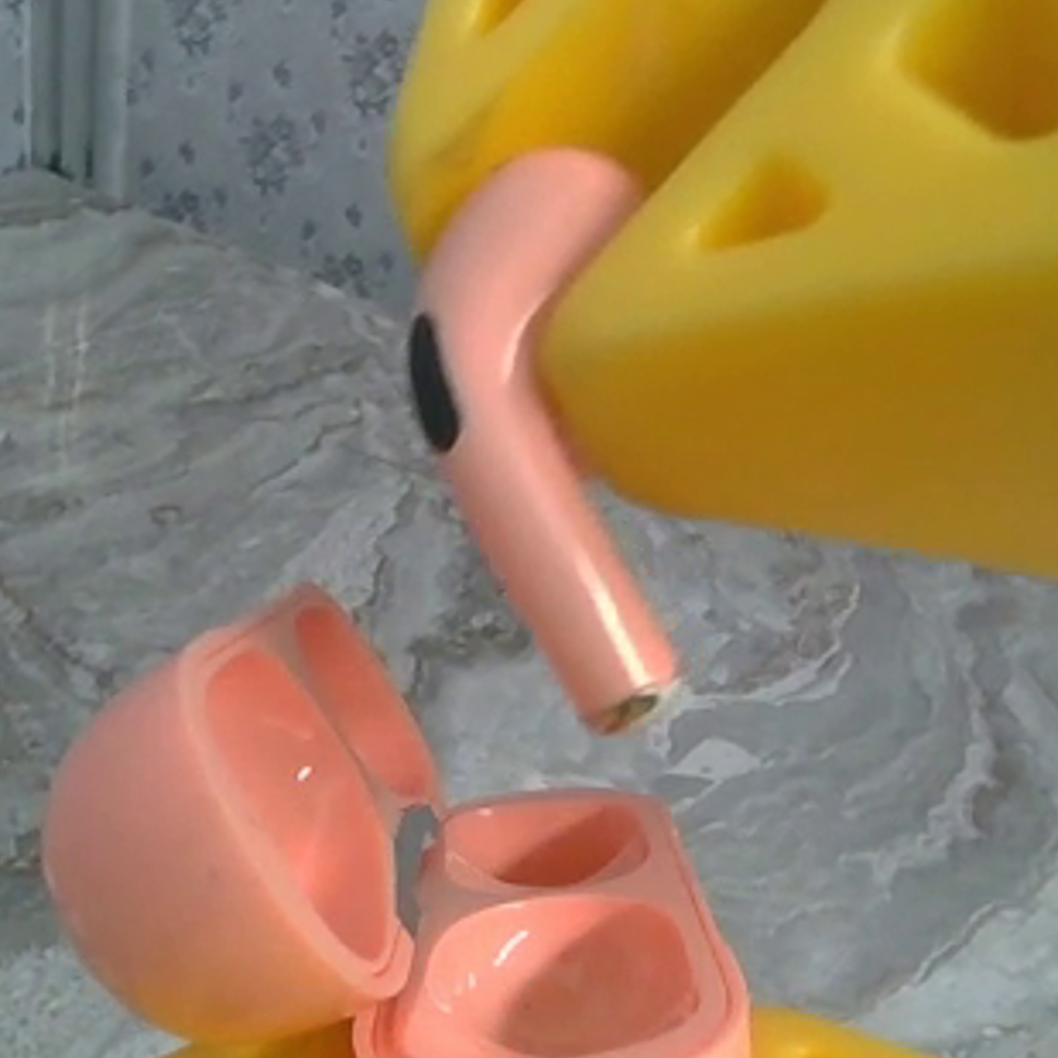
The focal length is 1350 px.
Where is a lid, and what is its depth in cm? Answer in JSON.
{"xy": [234, 799], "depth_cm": 6.9}
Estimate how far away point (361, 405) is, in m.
0.642
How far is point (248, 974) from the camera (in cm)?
7.0
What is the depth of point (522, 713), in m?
0.488
